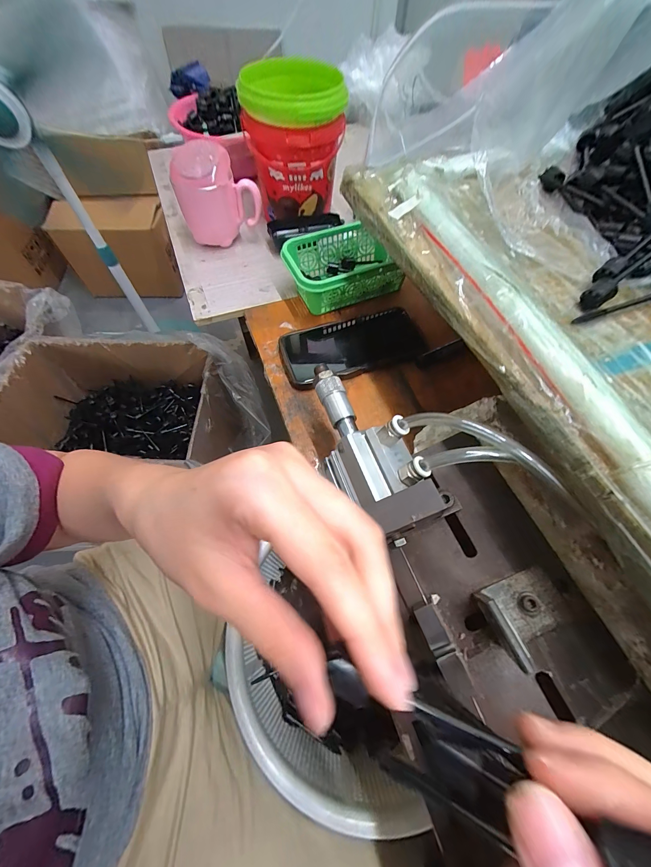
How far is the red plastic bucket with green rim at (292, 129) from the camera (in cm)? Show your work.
Opposite edges: (291, 57), (291, 219)
Actual size ≈ 23.3 cm
Size in the image = 219 - 57 = 162 px
Focal length ≈ 310 px
Distance = focal length × actual size / size in the image = 310 × 23.3 / 162 = 44.6 cm
